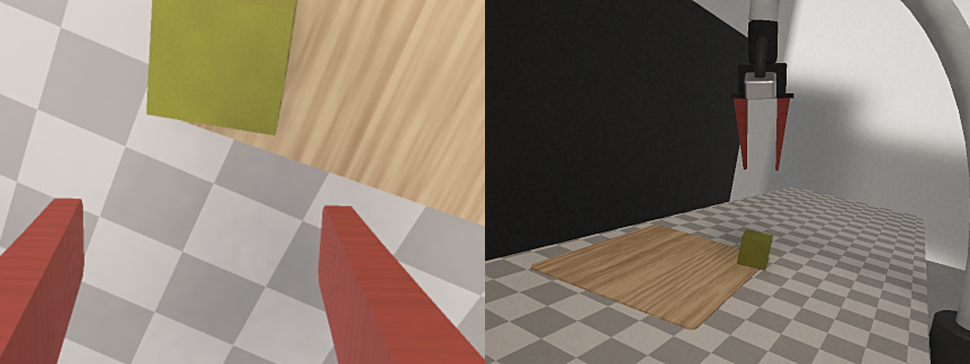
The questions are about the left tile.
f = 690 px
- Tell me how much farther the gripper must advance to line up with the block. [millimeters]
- 107 mm
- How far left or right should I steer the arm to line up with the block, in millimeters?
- Right by 5 mm
